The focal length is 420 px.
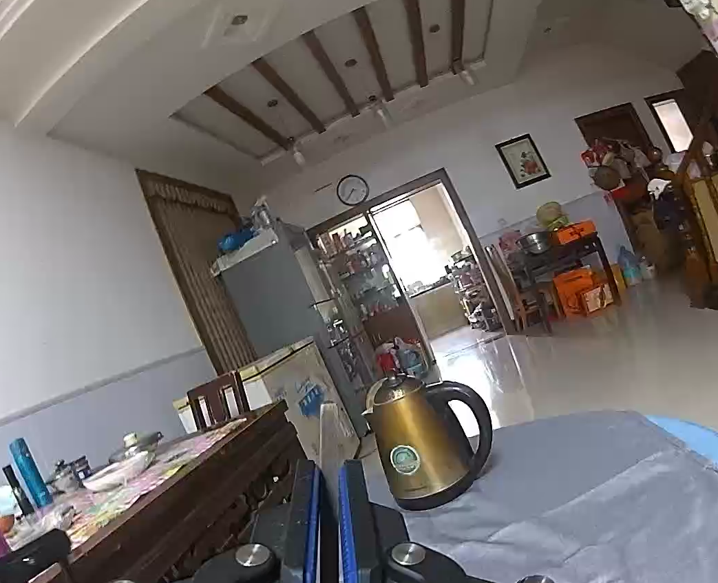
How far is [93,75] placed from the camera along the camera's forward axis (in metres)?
1.739

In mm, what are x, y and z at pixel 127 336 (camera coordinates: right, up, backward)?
(-1231, -208, -2006)

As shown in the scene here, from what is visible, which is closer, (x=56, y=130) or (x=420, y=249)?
(x=56, y=130)

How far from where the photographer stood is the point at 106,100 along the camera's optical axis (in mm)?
2017

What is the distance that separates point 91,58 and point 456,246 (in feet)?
13.651

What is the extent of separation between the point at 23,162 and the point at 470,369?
3707 millimetres

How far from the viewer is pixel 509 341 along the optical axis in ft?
13.465

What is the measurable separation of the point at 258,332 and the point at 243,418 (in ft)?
7.163

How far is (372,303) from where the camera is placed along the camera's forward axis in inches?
190.71

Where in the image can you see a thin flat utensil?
[327,427]

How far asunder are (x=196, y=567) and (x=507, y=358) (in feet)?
11.094

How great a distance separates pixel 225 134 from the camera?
3.369m

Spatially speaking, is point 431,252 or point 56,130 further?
point 431,252

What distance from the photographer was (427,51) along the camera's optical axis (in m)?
3.349

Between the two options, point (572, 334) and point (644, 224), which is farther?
point (644, 224)

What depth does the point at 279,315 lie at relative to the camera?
3.189 metres

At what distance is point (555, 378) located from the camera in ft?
8.463

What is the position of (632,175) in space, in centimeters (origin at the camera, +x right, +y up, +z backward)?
(327.0, 152.6, -419.1)
